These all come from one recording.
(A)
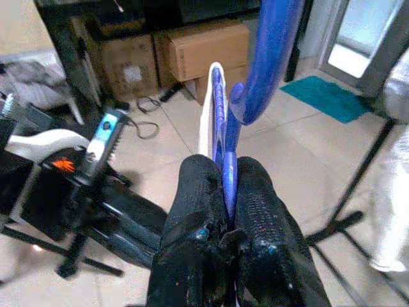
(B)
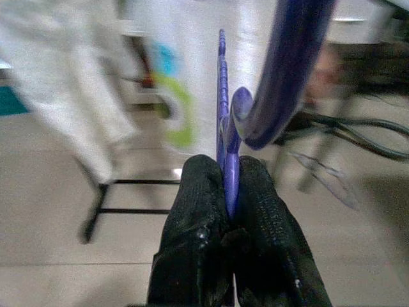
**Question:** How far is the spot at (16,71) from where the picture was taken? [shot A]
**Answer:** Maybe 112.4 cm.

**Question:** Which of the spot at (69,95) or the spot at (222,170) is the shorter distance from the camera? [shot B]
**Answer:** The spot at (222,170), it seems.

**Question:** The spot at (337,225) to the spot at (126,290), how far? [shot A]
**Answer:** About 76.3 cm apart.

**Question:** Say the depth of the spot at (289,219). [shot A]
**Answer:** Maybe 6.9 cm.

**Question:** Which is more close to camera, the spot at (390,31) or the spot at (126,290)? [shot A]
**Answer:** Closer: the spot at (126,290)

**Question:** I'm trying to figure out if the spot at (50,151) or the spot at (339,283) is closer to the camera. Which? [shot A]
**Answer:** I'd say the spot at (50,151).

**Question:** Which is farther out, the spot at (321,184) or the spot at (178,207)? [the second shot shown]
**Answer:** The spot at (321,184) sits farther back.

